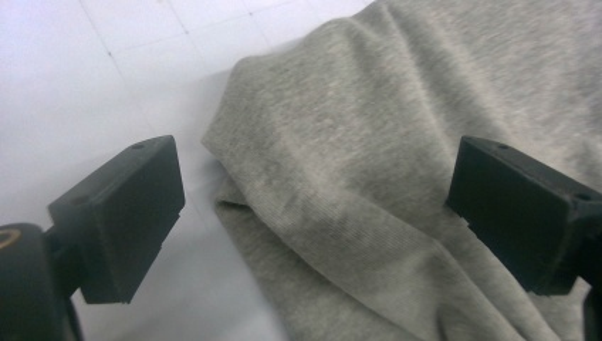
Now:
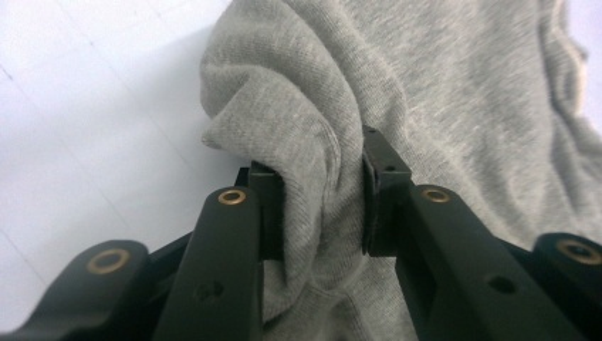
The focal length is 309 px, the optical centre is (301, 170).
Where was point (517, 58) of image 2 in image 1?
out of view
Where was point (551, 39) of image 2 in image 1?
out of view
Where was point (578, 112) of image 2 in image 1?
out of view
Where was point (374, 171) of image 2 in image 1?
moved
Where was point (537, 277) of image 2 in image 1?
on the gripper
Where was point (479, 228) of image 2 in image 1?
on the gripper
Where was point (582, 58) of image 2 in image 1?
out of view
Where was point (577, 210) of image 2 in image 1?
out of view
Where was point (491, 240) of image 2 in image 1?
on the gripper
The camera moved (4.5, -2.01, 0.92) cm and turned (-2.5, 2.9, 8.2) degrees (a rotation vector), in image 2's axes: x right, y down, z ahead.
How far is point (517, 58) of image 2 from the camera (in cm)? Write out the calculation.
Same point in image 1: out of view, so can't triangulate
Estimated depth ≈ 19.4 cm
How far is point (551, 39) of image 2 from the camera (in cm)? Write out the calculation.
Same point in image 1: out of view, so can't triangulate
Estimated depth ≈ 21.4 cm
